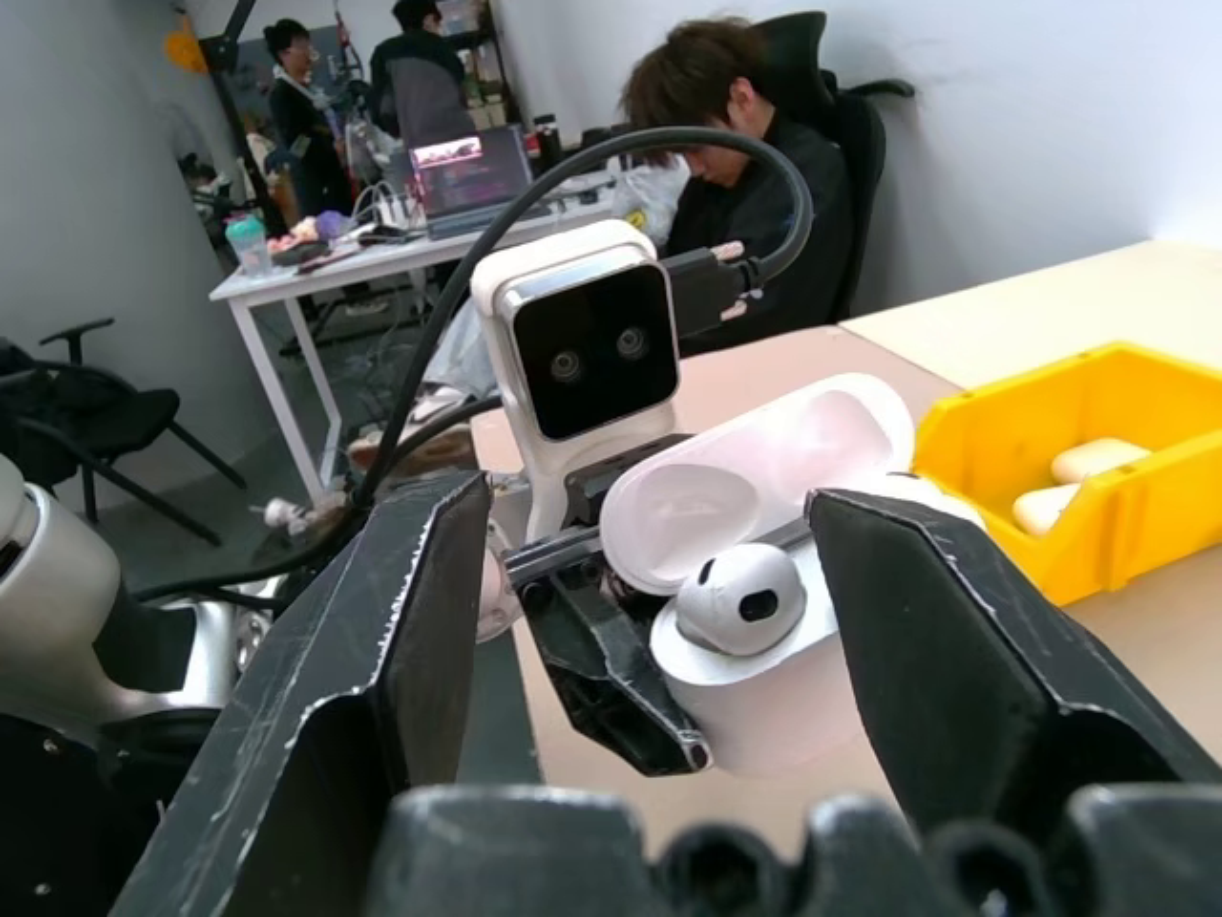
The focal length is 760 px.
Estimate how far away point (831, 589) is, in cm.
10.4
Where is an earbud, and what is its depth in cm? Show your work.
Position in the image: (745, 600)
Edges: (716, 556), (763, 650)
Size in pixels = √((763 − 716)² + (650 − 556)²) = 105 px
True size ≈ 1.4 cm
Distance from the camera = focal length × true size ÷ size in pixels = 760 × 1.4 ÷ 105 = 10.1 cm
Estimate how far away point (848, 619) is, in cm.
9.7
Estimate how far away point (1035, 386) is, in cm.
42.4
